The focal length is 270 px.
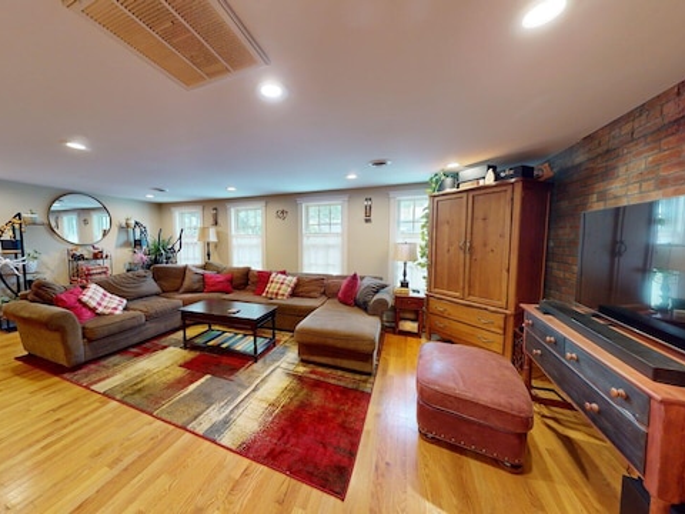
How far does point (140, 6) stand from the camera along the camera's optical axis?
2.98ft

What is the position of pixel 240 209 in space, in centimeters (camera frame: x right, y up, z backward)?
(-225, 101, -543)

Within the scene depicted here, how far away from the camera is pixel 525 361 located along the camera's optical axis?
2453 millimetres

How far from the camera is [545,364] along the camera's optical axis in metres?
2.02

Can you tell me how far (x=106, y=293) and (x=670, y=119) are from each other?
5.18 metres

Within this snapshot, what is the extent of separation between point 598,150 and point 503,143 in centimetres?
66

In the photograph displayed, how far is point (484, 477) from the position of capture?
5.46 ft

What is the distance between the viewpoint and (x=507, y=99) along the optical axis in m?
1.87

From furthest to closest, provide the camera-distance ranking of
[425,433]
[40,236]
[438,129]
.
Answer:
[40,236]
[438,129]
[425,433]

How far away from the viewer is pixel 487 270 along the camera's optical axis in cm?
313

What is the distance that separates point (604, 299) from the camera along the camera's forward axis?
1965 millimetres

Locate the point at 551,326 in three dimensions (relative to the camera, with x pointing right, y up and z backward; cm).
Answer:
(126, -43, -192)

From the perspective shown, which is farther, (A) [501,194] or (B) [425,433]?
(A) [501,194]

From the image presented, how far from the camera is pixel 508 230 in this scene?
2971 mm

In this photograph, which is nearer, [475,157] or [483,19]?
[483,19]

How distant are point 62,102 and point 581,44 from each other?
284cm

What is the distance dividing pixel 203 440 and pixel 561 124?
3.48m

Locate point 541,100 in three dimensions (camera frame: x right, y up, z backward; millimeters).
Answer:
(1208, 990, -1922)

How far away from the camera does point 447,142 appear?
8.60 ft

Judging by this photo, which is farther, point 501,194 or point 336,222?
point 336,222

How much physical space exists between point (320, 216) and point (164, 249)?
11.9 ft

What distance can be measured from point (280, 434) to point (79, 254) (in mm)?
5141

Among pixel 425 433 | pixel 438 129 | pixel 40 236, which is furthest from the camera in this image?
pixel 40 236
